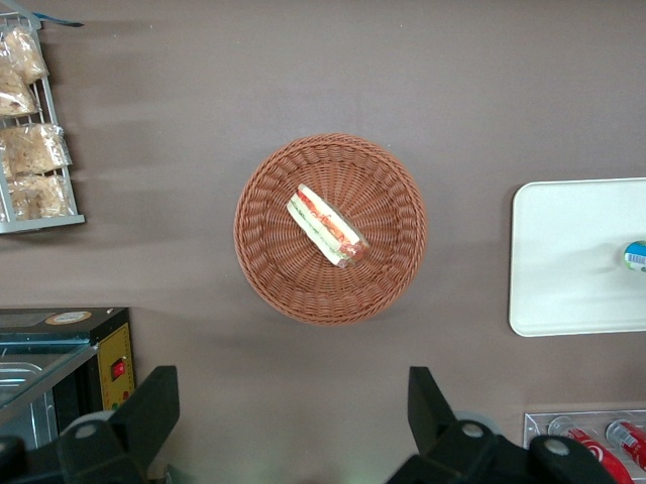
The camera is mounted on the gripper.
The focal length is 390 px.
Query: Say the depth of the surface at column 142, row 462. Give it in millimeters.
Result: Approx. 111 millimetres.
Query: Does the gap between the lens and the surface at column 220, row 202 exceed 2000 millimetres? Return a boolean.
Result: False
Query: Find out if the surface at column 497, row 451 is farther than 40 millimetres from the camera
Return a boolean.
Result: True
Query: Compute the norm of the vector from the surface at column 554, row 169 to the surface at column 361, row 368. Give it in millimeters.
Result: Approx. 445 millimetres.
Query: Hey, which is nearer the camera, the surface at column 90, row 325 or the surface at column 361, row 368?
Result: The surface at column 90, row 325.
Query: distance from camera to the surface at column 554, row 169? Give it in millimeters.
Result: Approx. 612 millimetres.
